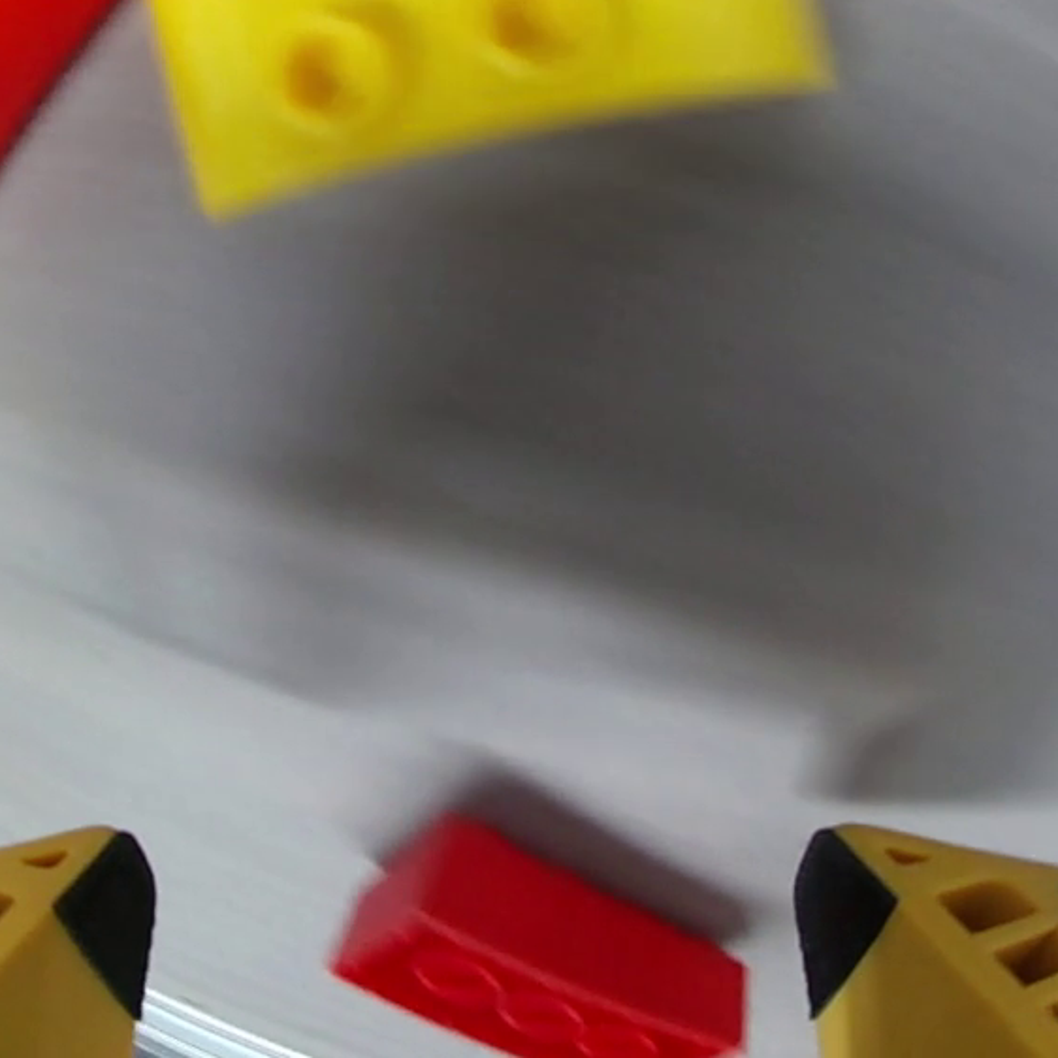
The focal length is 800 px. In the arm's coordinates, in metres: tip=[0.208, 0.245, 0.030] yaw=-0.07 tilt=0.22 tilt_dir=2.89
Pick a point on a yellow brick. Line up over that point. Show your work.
Yellow brick: at (334, 46)
Going straight down, the gripper lands at: (533, 784)
Offset right in the image: about -0.012 m
Offset up in the image: about 0.090 m
Image right, in the arm's axes = (cos(yaw), sin(yaw)) = (cos(-0.07), sin(-0.07)) = (0.998, -0.070)
Image up, in the arm's axes = (-sin(yaw), cos(yaw)) = (0.070, 0.998)
Move = offset right * image right + offset up * image up = -0.012 * (0.998, -0.070) + 0.090 * (0.070, 0.998) = (-0.006, 0.091) m
Goal = tip + move = (0.208, 0.245) + (-0.006, 0.091) = (0.202, 0.336) m
Length of the move = sqrt((-0.006)^2 + 0.091^2) = 0.091 m
Lined up before the move (within 0.02 m)? 0.091 >= 0.02, so no
